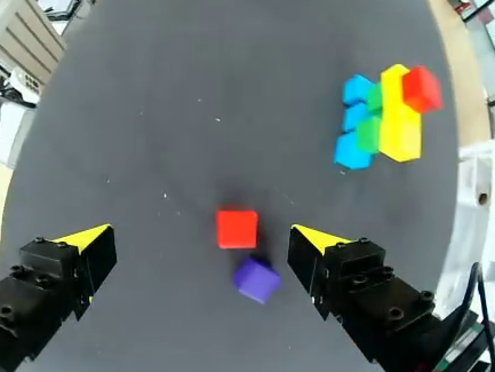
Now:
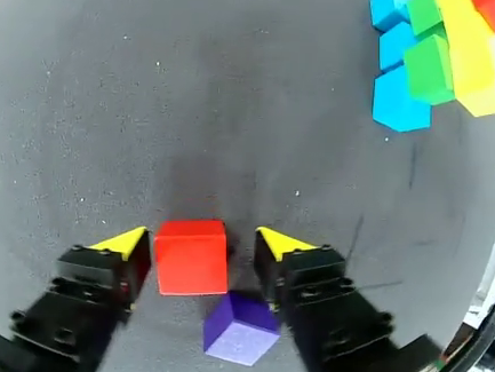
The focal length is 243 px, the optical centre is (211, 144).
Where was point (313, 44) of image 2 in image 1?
[304, 115]
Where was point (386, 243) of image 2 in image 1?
[343, 235]
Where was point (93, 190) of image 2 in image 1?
[172, 191]
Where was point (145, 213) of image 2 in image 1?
[205, 206]
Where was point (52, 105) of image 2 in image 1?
[143, 134]
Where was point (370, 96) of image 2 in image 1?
[334, 147]
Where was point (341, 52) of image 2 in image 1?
[320, 120]
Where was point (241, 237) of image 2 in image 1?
[257, 222]
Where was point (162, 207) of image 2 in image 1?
[215, 202]
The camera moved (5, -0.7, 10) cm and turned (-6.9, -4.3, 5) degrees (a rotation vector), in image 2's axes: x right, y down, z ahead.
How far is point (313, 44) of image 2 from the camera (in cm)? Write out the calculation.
Match in image 1: (304, 115)
Lens distortion: too large to triangulate
Depth by eye ≈ 13.0 cm
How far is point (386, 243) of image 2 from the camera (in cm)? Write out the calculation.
Match in image 1: (343, 235)
Lens distortion: too large to triangulate
Depth by eye ≈ 12.2 cm
